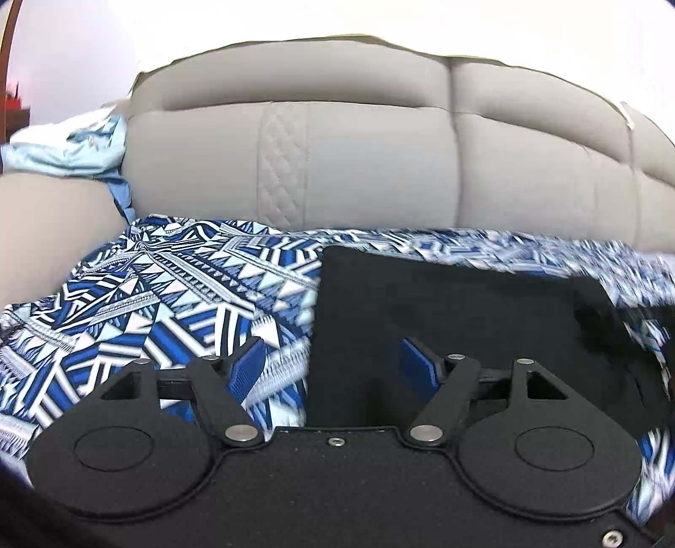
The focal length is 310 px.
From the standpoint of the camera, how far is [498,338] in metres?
0.23

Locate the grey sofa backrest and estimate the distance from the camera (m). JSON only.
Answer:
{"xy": [359, 160], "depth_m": 0.511}

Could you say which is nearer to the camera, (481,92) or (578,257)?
(578,257)

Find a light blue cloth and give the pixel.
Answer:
(71, 147)

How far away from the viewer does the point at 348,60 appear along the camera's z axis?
19.46 inches

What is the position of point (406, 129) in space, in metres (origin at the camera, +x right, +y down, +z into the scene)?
(0.125, -0.250, 0.522)

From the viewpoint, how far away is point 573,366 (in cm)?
20.5

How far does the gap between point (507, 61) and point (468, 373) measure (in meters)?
0.72

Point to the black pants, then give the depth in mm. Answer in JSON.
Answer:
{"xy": [456, 320], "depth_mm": 252}

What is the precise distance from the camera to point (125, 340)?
0.725ft

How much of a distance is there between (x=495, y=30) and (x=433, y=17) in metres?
0.16

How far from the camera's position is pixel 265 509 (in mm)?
40

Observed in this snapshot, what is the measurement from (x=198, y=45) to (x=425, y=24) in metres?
0.48

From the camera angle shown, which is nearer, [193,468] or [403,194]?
[193,468]

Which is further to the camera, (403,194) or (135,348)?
(403,194)

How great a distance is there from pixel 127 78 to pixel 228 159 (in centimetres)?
57.4

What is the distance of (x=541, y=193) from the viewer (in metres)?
0.54

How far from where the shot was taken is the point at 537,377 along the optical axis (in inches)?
3.27

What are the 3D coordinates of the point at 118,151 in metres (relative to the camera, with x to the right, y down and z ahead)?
(-0.429, -0.229, 0.482)

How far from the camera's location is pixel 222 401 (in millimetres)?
72
